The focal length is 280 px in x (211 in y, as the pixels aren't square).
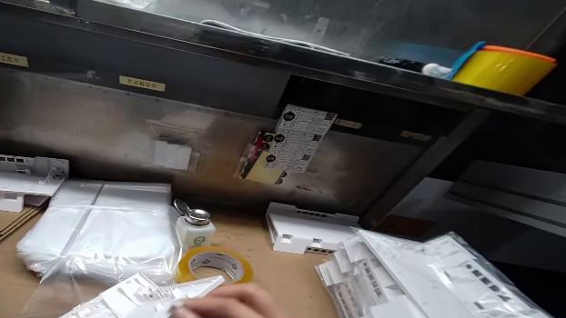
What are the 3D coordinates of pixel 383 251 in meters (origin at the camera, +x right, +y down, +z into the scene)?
(0.143, 0.174, 0.424)

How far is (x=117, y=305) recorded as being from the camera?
24.3 centimetres

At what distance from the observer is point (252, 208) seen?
0.668 metres

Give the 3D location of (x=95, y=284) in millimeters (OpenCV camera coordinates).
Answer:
(-238, 206, 287)

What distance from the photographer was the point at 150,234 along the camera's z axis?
15.52 inches

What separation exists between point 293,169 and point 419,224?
530mm

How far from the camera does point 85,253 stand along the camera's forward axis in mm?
311

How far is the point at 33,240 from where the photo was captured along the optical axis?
29.9cm

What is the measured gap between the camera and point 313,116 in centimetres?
59.4

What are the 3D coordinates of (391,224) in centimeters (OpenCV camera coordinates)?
(32.6, 26.7, 94.7)

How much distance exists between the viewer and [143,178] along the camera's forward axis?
562mm

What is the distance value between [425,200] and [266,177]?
20.19 inches

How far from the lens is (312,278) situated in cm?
48.2

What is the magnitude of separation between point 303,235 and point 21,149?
67.3 centimetres

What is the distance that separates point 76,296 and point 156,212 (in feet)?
0.746

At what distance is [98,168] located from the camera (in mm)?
538

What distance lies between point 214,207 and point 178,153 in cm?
19.6
